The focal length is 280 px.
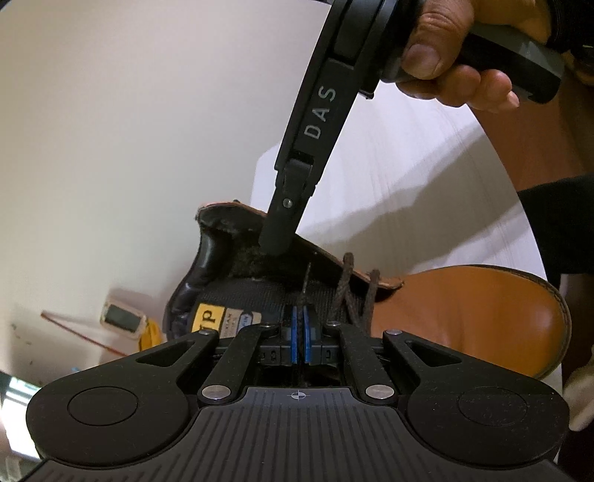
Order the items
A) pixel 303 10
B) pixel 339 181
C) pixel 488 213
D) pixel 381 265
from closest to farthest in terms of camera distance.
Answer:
pixel 488 213
pixel 381 265
pixel 339 181
pixel 303 10

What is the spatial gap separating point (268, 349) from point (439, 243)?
0.667 feet

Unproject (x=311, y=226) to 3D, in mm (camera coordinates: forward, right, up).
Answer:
(381, 18, 27)

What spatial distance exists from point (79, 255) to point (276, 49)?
5.559 feet

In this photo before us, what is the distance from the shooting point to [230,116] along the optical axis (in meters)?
1.45

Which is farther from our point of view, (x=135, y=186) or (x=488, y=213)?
(x=135, y=186)

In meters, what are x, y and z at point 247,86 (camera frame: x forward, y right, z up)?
(1.430, -0.297, 0.941)

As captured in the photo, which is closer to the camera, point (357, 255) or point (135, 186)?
point (357, 255)

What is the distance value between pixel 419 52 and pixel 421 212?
0.19 m

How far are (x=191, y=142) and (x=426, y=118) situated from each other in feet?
4.55

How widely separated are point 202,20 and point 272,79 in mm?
590

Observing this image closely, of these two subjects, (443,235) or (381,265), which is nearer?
(443,235)

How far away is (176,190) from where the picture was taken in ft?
4.73

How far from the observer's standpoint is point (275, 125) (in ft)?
5.33

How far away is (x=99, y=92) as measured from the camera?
38.97 inches

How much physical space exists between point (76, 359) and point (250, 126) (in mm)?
1943

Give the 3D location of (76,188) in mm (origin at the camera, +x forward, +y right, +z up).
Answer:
(1103, -1173, 306)

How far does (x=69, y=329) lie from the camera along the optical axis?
4.153ft

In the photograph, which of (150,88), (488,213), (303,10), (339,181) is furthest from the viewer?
(303,10)

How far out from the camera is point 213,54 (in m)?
1.24

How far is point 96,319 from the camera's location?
4.496 ft

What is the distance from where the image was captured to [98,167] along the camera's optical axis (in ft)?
3.75

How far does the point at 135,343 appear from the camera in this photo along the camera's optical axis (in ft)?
5.11
